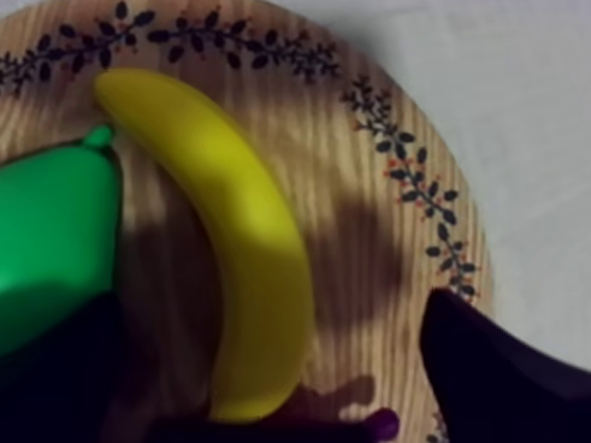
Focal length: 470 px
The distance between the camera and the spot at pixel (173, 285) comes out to 177 millimeters.
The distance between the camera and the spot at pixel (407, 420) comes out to 203 millimeters.
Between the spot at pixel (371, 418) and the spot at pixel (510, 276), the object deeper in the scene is the spot at pixel (510, 276).
